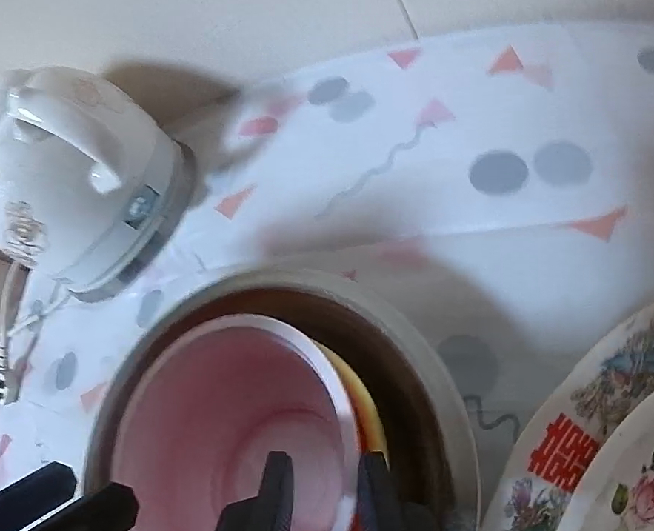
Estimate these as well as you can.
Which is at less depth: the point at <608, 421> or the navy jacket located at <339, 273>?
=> not found
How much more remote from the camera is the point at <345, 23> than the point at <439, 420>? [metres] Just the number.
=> 0.177
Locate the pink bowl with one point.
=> <216, 442>
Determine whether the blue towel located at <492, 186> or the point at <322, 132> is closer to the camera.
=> not found
